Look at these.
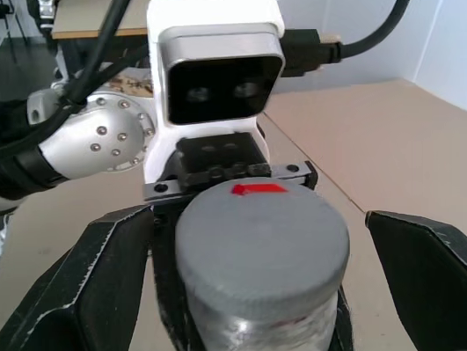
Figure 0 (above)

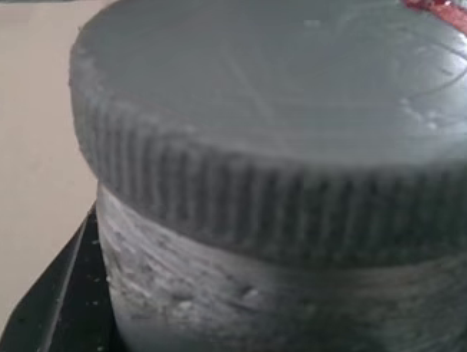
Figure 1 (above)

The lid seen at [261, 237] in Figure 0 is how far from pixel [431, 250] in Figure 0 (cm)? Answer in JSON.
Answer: {"value_cm": 3.8}
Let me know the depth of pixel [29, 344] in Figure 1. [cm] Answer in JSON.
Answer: {"value_cm": 6.1}
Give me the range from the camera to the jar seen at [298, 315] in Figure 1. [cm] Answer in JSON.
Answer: {"value_cm": 5.6}
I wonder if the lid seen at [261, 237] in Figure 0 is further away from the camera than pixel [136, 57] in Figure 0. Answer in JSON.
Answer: {"value": false}
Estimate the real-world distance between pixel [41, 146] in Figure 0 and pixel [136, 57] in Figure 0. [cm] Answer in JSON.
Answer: {"value_cm": 10.0}
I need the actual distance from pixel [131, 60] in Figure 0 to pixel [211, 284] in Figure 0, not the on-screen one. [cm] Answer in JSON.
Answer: {"value_cm": 10.7}
